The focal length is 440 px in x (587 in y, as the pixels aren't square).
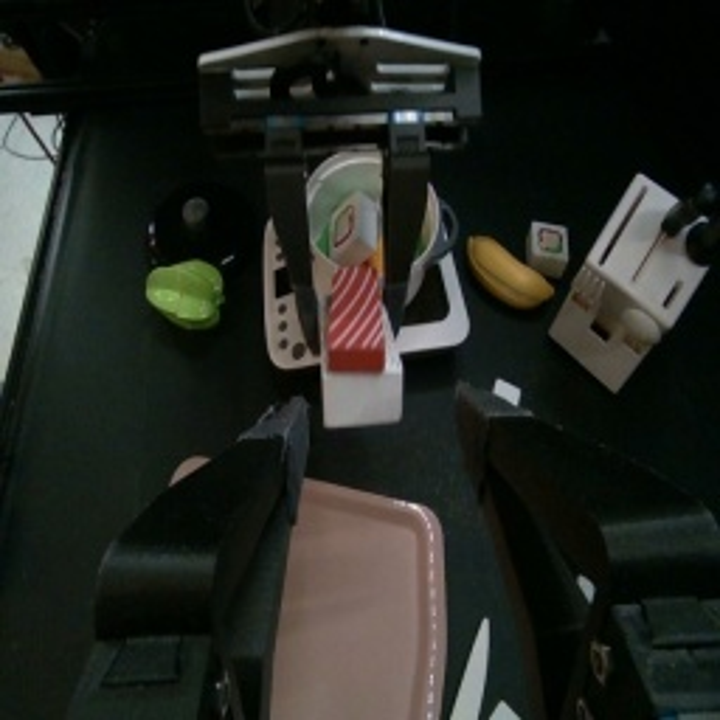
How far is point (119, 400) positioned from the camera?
41.8 cm

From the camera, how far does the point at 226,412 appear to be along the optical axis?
417mm

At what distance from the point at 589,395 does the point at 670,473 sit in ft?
0.284

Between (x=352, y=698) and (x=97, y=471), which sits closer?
(x=352, y=698)

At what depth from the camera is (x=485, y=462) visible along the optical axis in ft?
0.407

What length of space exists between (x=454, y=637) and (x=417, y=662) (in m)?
0.032

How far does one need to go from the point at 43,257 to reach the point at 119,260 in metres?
0.086

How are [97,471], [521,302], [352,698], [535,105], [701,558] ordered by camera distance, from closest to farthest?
1. [701,558]
2. [352,698]
3. [97,471]
4. [521,302]
5. [535,105]

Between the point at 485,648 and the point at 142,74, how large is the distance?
71.8 cm

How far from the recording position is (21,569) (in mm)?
348

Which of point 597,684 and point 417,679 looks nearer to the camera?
point 597,684

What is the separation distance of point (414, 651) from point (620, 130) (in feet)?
2.068

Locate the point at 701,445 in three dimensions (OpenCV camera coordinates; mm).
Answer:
(330, 61, 421)

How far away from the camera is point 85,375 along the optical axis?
42.9 centimetres

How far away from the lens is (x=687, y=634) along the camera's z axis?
0.225 feet

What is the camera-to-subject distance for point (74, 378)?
1.401 ft

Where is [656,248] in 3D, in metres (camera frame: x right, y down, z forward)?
(0.233, -0.066, 0.342)

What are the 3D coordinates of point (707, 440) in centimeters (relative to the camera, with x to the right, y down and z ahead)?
(33.8, 5.7, 42.3)

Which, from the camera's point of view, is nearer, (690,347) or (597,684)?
(597,684)

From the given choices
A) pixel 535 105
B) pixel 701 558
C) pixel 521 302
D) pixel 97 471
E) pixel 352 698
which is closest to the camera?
pixel 701 558

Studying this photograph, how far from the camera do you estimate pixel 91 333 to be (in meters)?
0.452

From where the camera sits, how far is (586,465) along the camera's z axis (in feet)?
0.296

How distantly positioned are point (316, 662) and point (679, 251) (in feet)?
1.182
